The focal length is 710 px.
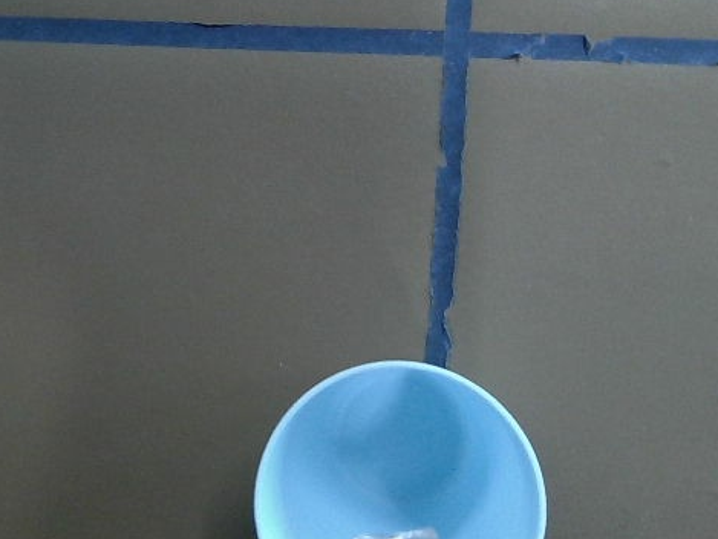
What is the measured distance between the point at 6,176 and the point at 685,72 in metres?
0.263

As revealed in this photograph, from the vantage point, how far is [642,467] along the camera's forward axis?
266mm

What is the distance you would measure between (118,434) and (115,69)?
0.143 m

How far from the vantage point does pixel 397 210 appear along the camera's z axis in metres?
0.270

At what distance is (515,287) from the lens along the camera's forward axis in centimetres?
26.8

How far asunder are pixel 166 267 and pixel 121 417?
61mm

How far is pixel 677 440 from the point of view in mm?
266

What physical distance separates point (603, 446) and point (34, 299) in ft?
0.742

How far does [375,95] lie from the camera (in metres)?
0.271

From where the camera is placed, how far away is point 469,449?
25.1 centimetres

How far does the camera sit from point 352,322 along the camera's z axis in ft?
0.888

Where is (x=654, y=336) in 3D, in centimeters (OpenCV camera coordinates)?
(11.0, 2.5, 26.6)

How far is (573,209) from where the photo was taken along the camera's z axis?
0.268 metres

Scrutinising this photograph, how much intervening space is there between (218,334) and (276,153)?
0.073 meters

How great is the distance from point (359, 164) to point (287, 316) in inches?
2.54

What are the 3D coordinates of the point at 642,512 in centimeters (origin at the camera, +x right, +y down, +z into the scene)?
(10.5, 9.0, 26.6)

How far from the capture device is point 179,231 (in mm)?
274

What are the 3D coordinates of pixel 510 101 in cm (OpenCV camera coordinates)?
(5.7, -6.3, 26.9)
